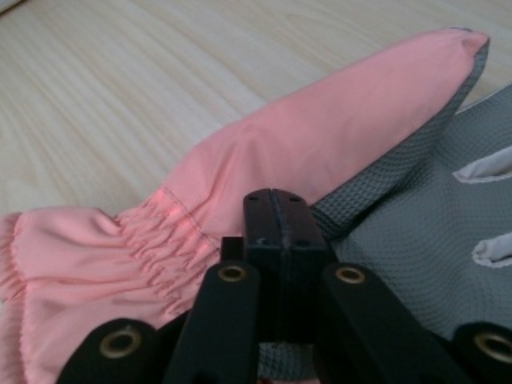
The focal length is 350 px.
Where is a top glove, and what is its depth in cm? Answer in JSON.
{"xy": [87, 268], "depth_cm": 8.3}
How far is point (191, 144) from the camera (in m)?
0.17
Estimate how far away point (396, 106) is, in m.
0.08
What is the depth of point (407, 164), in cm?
8.5
